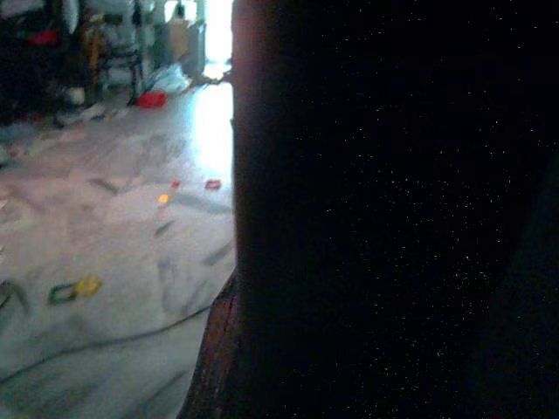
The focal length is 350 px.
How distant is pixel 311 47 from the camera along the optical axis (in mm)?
58

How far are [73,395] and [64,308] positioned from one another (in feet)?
0.909

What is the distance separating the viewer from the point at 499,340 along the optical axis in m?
0.072

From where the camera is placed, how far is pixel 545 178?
0.212ft

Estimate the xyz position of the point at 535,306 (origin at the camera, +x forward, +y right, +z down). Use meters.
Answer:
(0.071, 0.051, 0.020)

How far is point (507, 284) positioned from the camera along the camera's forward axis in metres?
0.070

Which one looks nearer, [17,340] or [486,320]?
[486,320]

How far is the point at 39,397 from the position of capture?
84.3 centimetres

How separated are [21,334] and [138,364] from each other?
0.342 metres

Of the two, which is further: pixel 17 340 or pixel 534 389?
pixel 17 340

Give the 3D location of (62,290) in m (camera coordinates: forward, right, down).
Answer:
(1.087, -0.666, 0.260)

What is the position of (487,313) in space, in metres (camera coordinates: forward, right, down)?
(0.071, 0.042, 0.022)

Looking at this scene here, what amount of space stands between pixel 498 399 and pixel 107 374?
101.6 cm

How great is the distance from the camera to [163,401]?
0.842 metres

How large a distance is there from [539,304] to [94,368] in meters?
1.050

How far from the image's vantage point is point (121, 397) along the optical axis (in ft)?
2.779

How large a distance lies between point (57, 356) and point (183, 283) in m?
0.376

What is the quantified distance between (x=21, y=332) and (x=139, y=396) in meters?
0.396

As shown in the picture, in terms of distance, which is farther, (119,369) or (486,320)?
(119,369)

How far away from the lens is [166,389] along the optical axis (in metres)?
0.864

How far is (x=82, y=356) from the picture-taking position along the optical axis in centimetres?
91.7
